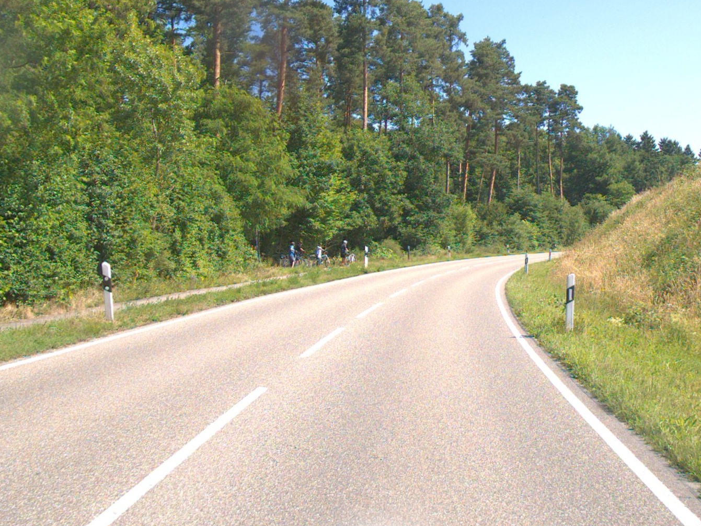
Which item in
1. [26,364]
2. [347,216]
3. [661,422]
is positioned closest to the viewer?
[661,422]

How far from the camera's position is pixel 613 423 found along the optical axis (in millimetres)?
7206

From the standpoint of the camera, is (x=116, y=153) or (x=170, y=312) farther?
(x=116, y=153)

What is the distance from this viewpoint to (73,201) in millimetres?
21668

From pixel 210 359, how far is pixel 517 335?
555cm

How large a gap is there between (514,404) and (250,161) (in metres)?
34.2

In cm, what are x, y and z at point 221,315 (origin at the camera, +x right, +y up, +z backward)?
(-251, -98, -1682)

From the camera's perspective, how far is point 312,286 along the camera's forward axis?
87.7 ft

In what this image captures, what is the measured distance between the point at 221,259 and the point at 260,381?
2657 centimetres

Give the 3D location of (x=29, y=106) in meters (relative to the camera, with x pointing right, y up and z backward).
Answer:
(-5.99, 2.79, -16.27)

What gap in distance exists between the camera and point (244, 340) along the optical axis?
1283 cm

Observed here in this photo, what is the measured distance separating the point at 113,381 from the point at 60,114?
33.3ft

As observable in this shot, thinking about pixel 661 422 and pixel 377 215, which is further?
pixel 377 215

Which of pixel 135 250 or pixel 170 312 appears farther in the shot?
pixel 135 250

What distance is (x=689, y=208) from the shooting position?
22610mm

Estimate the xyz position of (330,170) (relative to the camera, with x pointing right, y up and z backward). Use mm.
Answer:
(-1345, 6030, -57768)

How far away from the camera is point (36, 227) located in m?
19.4

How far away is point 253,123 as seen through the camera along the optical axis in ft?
140

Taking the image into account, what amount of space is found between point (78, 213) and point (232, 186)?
1844 centimetres

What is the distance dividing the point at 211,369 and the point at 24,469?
417 cm

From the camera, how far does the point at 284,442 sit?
6.47 meters

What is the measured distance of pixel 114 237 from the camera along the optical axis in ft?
79.6

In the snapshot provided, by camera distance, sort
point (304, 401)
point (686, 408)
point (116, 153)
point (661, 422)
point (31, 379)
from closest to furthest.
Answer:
point (661, 422)
point (686, 408)
point (304, 401)
point (31, 379)
point (116, 153)
